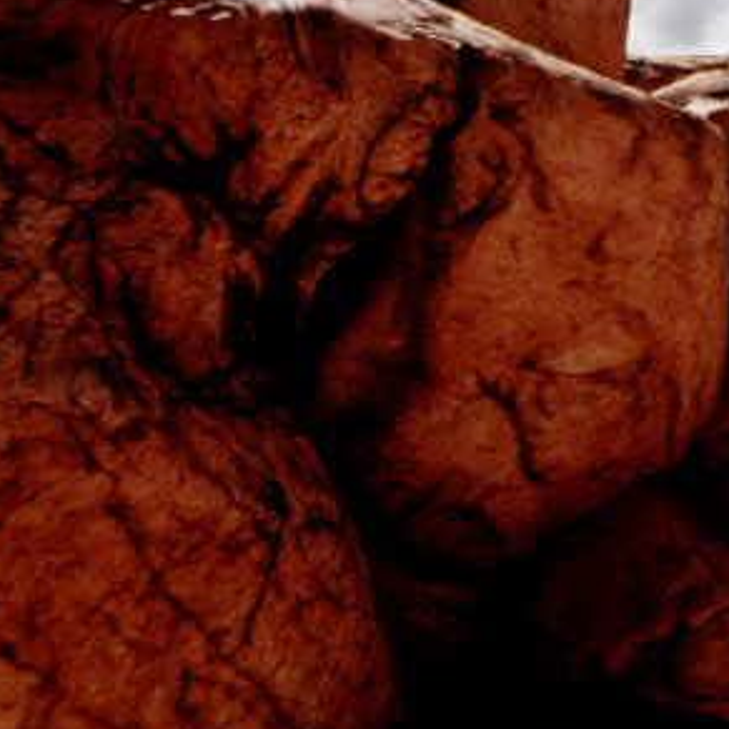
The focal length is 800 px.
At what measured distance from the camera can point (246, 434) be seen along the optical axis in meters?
13.2

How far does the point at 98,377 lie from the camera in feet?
37.3

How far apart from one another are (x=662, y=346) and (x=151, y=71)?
1214 centimetres

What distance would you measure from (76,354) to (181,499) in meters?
2.45

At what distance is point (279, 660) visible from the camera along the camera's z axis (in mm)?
12078

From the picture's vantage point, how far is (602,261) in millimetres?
17302

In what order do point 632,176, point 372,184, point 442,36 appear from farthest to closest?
point 632,176
point 442,36
point 372,184

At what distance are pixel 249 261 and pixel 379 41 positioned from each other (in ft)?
16.9

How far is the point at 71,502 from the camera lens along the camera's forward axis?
34.5 feet

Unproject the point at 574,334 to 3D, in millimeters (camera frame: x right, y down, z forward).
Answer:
(4614, -714, 17194)

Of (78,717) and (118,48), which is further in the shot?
(118,48)

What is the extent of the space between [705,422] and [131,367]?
13710 millimetres

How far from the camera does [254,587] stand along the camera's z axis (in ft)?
39.1

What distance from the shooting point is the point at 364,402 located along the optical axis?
16.5m

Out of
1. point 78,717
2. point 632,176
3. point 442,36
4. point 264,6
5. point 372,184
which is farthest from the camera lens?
point 632,176

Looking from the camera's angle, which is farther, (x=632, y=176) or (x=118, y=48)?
(x=632, y=176)

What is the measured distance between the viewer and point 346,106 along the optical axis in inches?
554

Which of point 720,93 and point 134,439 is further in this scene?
point 720,93

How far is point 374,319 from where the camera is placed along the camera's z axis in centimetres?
1624

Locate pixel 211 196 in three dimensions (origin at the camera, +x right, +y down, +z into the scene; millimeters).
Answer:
(-2556, -2900, 13551)

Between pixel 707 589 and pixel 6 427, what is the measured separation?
1200cm

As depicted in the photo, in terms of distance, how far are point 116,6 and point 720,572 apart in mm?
15251

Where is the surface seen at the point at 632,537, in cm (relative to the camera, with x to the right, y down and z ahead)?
(554, 347, 1658)
